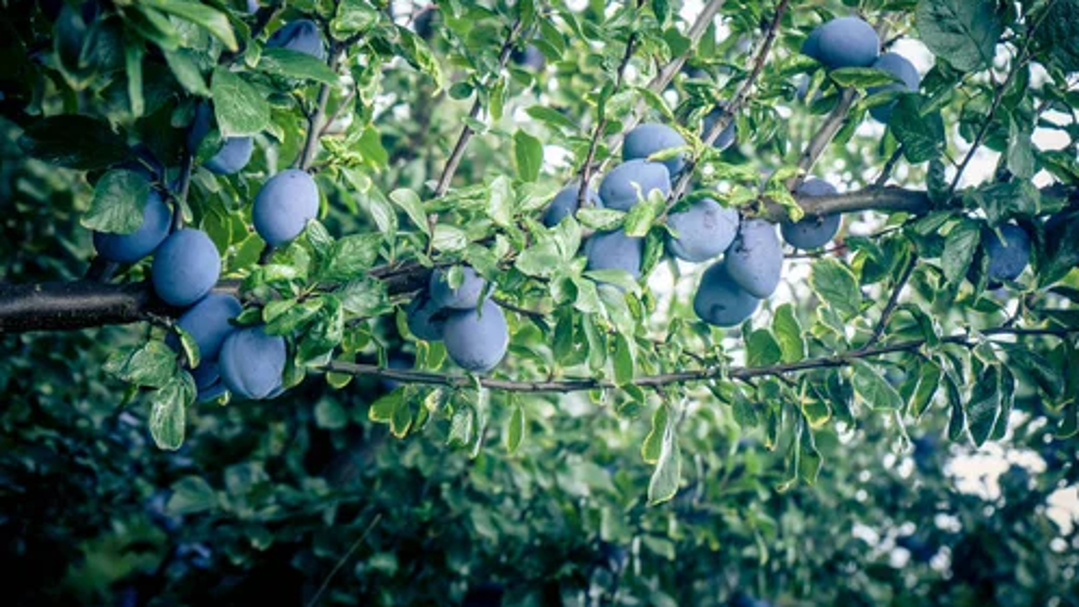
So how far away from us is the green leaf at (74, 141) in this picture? It's 47.4 cm away.
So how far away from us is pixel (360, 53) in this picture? It's 54.5 cm away.
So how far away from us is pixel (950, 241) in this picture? It's 49.4 cm away.
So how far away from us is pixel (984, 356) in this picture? It's 50.8 cm away.
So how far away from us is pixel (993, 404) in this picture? It's 52.5 cm away.
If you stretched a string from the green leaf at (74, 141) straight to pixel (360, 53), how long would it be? My estimate is 15.6 cm.
